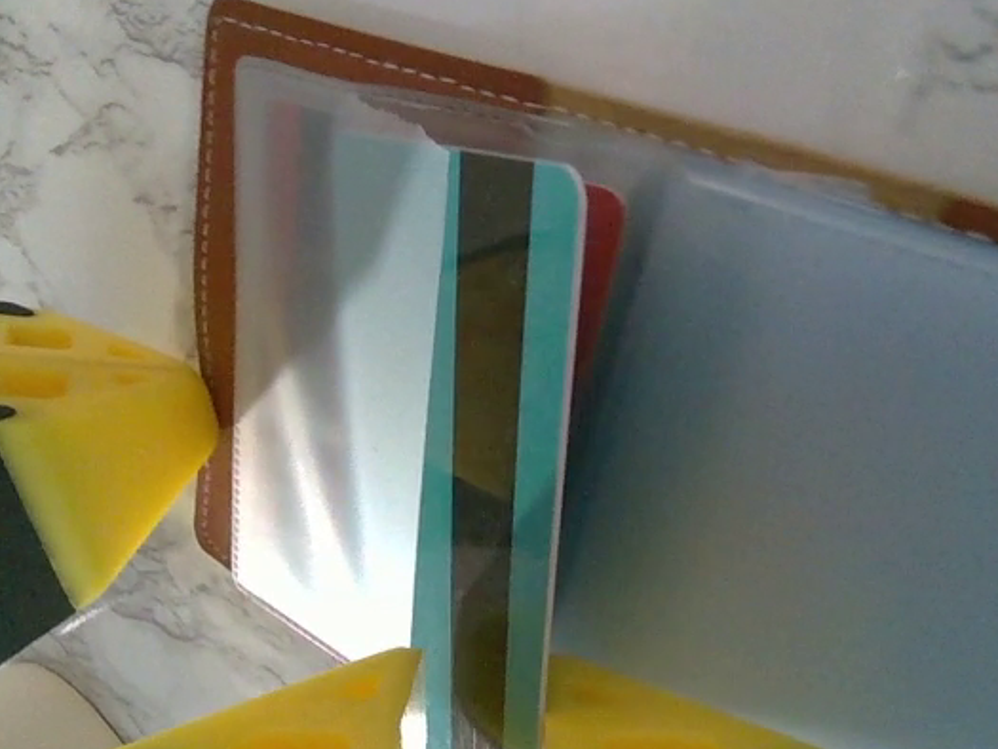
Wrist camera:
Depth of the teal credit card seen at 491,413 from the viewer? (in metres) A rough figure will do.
0.08
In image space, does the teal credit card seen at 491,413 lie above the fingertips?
yes
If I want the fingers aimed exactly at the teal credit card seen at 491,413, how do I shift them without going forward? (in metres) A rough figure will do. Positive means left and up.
[+0.00, +0.04]
